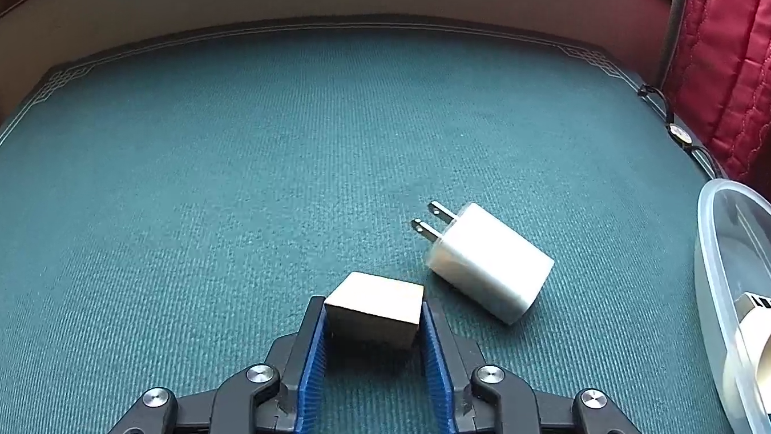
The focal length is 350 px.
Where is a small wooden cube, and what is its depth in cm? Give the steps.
Location: (375, 310)
Edges: (325, 300), (419, 320)
Span in pixels = sqrt((419 - 325)^2 + (320 - 300)^2) = 96 px
Actual span: about 3.1 cm
Depth = focal length * actual span / span in pixels = 350 * 3.1 / 96 = 11.3 cm
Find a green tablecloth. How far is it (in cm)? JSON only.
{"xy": [201, 200], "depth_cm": 16.5}
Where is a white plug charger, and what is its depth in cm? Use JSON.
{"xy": [486, 263], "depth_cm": 12.4}
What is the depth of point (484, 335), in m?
0.128
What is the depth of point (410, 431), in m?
0.103
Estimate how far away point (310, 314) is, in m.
0.109
